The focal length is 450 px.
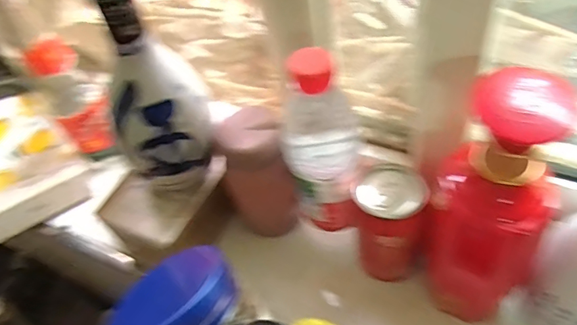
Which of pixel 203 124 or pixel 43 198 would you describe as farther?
pixel 43 198

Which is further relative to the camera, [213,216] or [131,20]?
[213,216]

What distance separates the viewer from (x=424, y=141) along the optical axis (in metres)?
0.38

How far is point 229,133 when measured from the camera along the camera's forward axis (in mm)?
403

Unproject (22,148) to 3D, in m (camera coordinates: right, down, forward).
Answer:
(-0.317, -0.018, 0.561)

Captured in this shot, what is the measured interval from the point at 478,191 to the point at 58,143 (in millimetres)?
492

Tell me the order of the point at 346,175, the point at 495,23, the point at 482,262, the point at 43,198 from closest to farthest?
1. the point at 482,262
2. the point at 346,175
3. the point at 43,198
4. the point at 495,23

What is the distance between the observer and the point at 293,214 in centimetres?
45.9

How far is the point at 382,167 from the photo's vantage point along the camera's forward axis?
37.7cm

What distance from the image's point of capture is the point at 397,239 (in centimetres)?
36.5

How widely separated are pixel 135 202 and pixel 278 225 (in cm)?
14.3

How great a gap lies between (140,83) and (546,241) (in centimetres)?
33.1

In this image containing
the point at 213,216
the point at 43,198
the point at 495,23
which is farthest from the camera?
the point at 495,23

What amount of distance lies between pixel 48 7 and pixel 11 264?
1.321 ft

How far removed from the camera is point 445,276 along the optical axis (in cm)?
34.7

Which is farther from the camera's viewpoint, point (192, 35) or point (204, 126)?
point (192, 35)

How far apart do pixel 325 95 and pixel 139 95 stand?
147 mm

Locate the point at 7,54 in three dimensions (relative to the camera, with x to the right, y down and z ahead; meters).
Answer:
(-0.378, -0.146, 0.627)

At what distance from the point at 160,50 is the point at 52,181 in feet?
0.88

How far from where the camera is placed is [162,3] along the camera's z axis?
588 millimetres

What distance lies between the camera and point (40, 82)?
0.48 metres

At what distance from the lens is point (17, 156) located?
0.56 metres

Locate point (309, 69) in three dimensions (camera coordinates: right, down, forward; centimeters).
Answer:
(1.5, -6.4, 30.6)
